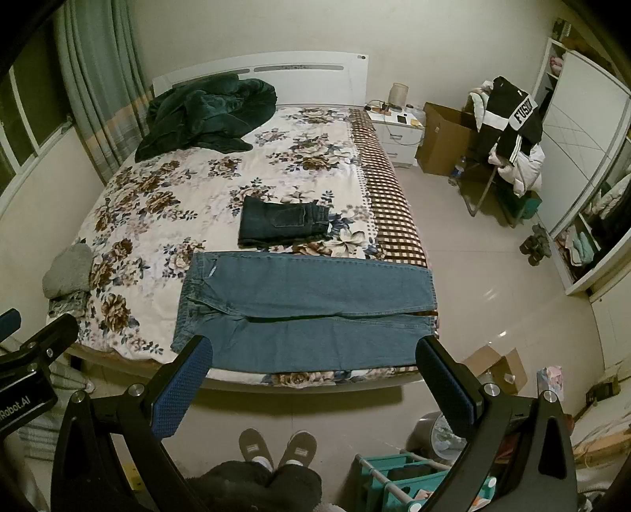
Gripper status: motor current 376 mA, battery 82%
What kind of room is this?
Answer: It is a bedroom with a shiny, light-coloured tiled floor.
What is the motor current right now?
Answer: 376 mA
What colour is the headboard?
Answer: White
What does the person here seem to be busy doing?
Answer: They seem to be folding clothes and laying them out on the bed.
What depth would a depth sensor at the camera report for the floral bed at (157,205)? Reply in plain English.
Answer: Looks like 83.2 cm.
